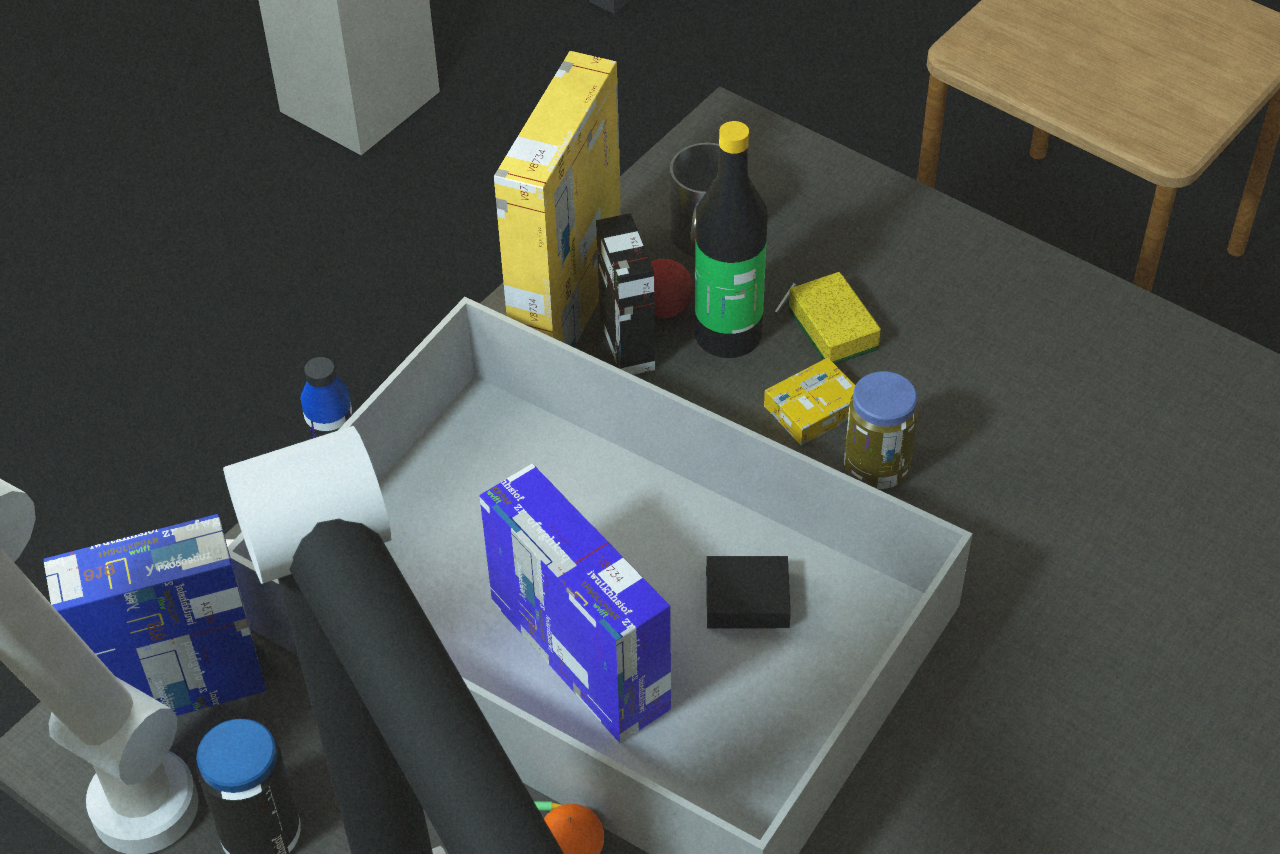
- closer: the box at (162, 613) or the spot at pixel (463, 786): spot at pixel (463, 786)
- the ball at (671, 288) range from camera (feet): 7
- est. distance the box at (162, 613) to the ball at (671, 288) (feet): 2
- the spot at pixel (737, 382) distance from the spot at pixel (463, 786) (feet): 3
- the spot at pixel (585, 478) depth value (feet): 7
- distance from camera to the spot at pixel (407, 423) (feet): 7
